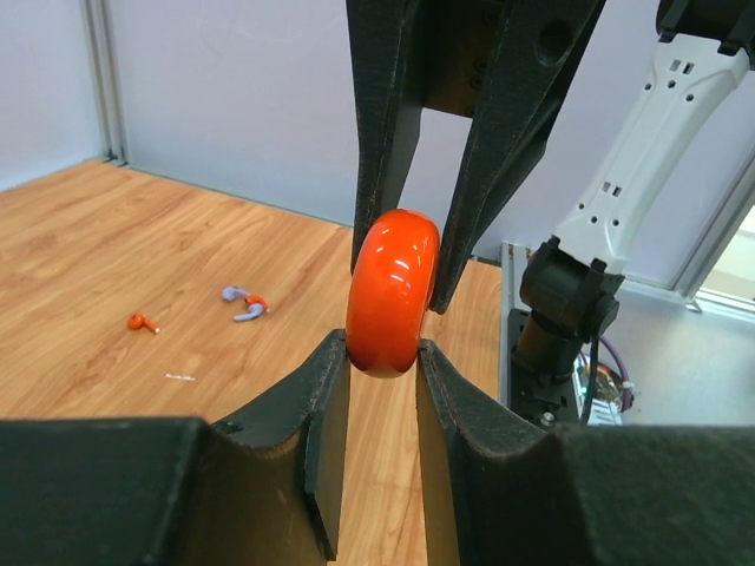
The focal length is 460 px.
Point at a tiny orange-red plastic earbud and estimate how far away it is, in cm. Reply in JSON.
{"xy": [137, 321], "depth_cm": 46.2}
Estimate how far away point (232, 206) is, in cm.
72.2
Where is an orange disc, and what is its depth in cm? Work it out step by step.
Position in the image: (394, 270)
Edges: (370, 374), (410, 211)
Span in pixels = sqrt((410 - 370)**2 + (374 - 211)**2) = 168 px
Actual span ~ 4.5 cm
Distance from the camera = focal length * actual span / span in pixels = 460 * 4.5 / 168 = 12.3 cm
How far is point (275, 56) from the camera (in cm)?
71.7
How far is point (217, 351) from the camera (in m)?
0.457
